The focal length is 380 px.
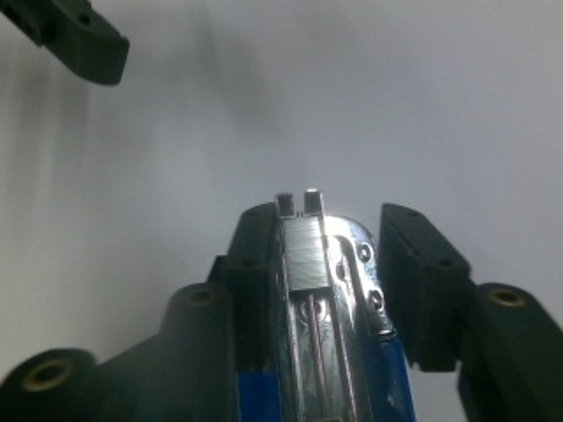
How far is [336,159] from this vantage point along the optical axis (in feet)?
0.59

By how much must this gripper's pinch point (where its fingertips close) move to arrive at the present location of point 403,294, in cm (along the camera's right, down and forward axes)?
(1.3, 1.2, -3.1)

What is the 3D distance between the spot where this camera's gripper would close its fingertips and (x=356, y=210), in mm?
57

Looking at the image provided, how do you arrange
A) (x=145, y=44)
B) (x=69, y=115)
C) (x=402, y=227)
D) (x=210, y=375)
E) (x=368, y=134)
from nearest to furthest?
1. (x=210, y=375)
2. (x=402, y=227)
3. (x=368, y=134)
4. (x=69, y=115)
5. (x=145, y=44)

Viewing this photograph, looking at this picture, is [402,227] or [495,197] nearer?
[402,227]

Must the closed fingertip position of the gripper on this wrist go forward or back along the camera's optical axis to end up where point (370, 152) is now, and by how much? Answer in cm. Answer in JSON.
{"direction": "forward", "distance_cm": 7.0}

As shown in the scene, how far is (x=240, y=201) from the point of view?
17.2 cm

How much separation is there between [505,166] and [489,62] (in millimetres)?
74

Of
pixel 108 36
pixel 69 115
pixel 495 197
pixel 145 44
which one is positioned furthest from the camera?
pixel 145 44

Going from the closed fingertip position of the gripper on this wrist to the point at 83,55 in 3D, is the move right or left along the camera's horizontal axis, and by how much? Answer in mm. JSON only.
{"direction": "left", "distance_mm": 71}

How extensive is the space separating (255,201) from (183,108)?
0.247 ft

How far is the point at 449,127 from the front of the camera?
0.609 feet

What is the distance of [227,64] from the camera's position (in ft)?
0.74

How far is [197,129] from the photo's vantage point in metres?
0.20

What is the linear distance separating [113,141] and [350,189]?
4.86 inches

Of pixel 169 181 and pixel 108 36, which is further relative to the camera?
pixel 169 181

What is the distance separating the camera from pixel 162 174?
0.18m

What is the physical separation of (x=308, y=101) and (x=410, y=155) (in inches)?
2.43

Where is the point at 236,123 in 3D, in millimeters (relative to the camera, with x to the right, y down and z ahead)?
(-23, -45, 199)

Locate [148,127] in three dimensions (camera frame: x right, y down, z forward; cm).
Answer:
(-6.9, -4.4, 20.2)

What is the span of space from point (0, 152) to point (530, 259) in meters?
0.25

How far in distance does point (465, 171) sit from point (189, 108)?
0.470 feet

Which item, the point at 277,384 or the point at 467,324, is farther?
the point at 277,384

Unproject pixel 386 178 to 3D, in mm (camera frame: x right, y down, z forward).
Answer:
(48, -15, 172)

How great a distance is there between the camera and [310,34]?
0.771 ft

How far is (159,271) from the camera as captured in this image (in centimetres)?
15.8

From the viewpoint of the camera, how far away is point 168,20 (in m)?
0.26
